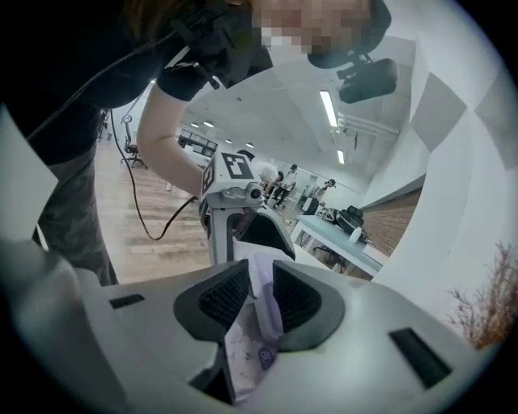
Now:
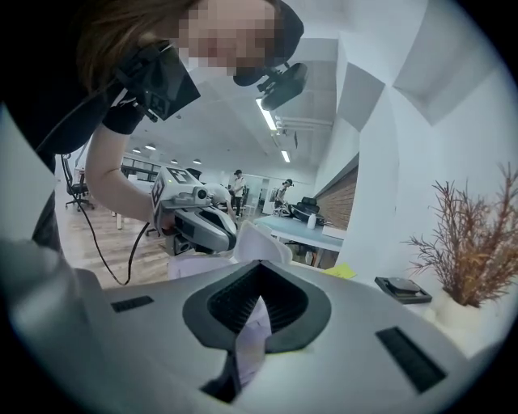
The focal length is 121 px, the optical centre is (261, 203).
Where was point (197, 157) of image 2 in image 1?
[251, 140]
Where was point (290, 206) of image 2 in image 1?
[335, 212]
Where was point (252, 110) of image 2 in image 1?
[313, 102]
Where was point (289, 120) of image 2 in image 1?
[352, 119]
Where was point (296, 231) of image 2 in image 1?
[335, 239]
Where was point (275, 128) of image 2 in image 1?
[336, 124]
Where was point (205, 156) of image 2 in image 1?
[258, 141]
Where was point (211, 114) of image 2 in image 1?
[271, 101]
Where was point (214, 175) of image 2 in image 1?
[265, 160]
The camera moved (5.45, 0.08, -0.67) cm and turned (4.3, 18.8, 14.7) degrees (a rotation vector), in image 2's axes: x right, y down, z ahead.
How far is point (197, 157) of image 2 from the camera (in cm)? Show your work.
Same point in image 1: (251, 140)
Lens distortion: too large to triangulate
Depth by eye ≈ 475.7 cm
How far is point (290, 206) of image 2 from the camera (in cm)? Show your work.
Same point in image 1: (335, 212)
Lens distortion: too large to triangulate
Depth by eye ≈ 144.9 cm
